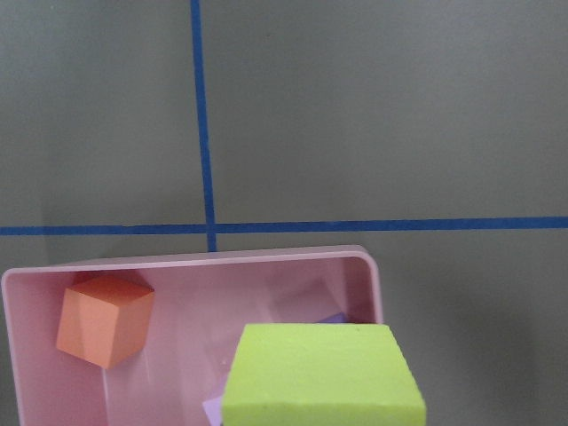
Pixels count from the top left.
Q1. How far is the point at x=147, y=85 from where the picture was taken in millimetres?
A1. 427 millimeters

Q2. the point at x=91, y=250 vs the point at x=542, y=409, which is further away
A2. The point at x=91, y=250

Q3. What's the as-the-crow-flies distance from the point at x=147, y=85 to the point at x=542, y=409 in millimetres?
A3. 485 millimeters

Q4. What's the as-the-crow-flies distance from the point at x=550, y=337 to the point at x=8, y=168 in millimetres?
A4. 587 millimeters

